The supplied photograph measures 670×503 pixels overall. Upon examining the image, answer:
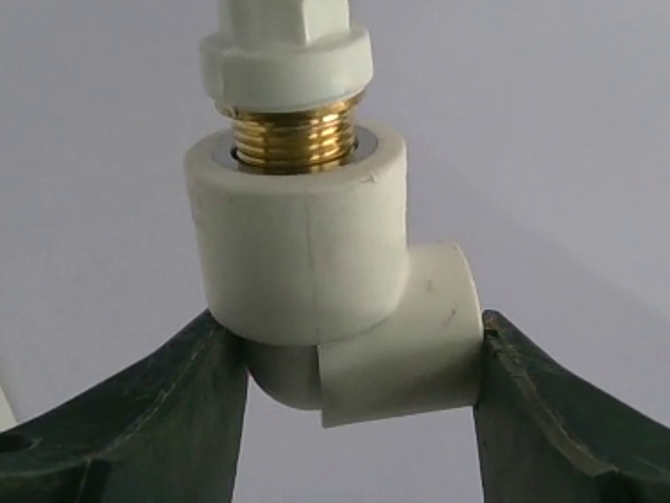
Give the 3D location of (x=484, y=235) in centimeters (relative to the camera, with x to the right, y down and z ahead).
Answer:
(15.5, -1.7, 72.1)

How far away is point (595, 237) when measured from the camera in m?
0.729

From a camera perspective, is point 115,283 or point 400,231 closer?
point 400,231

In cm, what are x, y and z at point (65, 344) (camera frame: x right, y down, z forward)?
(-26.5, 9.2, 70.8)

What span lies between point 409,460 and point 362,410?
2.227 feet

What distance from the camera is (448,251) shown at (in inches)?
5.19

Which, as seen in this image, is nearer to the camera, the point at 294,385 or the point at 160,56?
the point at 294,385

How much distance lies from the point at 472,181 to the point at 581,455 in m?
0.649

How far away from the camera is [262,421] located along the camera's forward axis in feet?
2.439

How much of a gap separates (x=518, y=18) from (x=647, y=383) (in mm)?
441

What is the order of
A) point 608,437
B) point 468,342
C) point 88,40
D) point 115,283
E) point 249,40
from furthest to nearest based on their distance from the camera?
1. point 115,283
2. point 88,40
3. point 468,342
4. point 249,40
5. point 608,437

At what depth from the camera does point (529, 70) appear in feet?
2.190

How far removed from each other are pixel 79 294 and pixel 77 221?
74mm

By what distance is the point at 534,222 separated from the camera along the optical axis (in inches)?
28.34

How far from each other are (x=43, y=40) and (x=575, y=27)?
48.8cm

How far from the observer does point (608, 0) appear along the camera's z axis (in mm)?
650

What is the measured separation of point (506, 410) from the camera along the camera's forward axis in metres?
0.101

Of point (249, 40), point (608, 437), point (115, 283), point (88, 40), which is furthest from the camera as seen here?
point (115, 283)

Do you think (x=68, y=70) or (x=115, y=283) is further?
(x=115, y=283)

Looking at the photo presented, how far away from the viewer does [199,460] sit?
3.88 inches

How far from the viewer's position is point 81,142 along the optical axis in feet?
2.121

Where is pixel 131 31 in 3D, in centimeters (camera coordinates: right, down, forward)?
(-17.8, -19.4, 61.8)

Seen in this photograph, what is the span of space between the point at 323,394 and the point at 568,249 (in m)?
0.659
